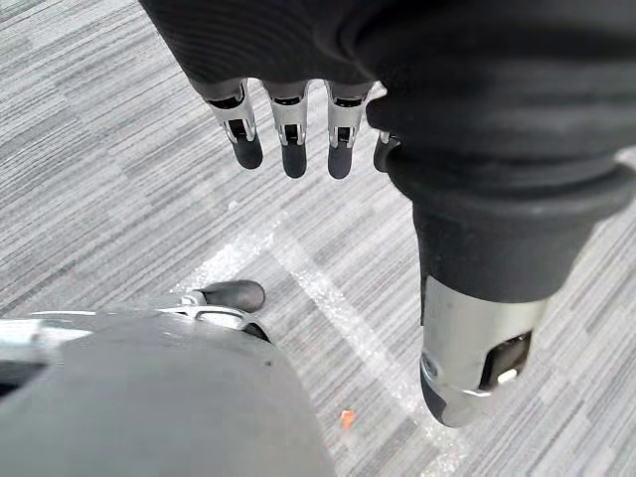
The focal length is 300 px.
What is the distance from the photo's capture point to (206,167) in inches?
22.15

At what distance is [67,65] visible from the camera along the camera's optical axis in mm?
537

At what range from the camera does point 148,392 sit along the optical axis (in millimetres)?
118

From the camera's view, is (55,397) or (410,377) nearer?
(55,397)

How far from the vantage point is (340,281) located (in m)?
0.585

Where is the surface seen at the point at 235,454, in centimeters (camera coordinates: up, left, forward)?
(-7.5, 3.3, 10.9)

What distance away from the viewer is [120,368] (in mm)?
127

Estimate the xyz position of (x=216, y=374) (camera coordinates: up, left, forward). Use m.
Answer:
(-0.064, 0.056, 0.153)

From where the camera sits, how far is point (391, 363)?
1.911 feet

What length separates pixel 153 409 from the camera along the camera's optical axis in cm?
10.9

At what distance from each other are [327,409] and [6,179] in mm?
677

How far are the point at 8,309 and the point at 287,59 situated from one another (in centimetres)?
64.5

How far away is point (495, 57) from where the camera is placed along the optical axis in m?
0.046

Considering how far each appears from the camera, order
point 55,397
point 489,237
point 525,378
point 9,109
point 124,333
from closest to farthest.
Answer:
point 489,237, point 55,397, point 124,333, point 9,109, point 525,378

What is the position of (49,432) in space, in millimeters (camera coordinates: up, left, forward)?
(-54, 81, 87)

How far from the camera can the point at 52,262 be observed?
1.620 feet

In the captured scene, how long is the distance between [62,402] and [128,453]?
0.034 meters

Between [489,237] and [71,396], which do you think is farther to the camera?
[71,396]

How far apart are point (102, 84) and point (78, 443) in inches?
26.33

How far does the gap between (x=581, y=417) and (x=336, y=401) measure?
55.8 cm

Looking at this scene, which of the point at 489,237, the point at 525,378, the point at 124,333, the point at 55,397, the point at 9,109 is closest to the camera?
the point at 489,237

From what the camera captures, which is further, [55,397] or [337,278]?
[337,278]

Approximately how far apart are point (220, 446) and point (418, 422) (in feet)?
1.904
